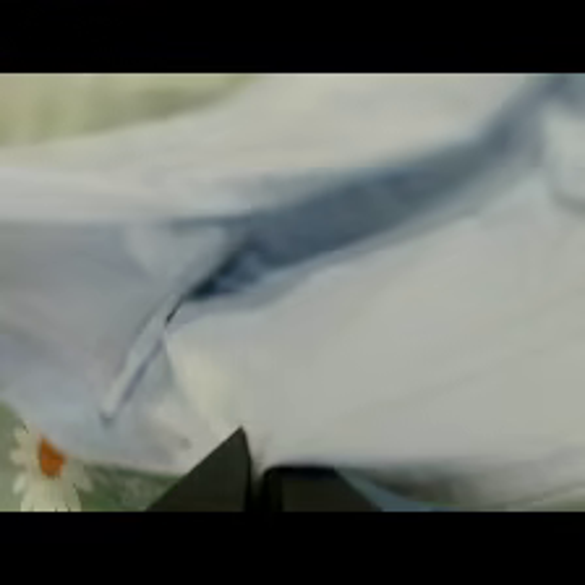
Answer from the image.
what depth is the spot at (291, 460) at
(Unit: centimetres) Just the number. 16.0
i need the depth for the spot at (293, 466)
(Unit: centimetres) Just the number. 15.6
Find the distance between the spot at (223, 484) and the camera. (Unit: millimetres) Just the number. 144
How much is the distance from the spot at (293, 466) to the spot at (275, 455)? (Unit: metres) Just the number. 0.011
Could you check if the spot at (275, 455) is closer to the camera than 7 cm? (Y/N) N
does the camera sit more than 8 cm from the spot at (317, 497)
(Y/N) Y
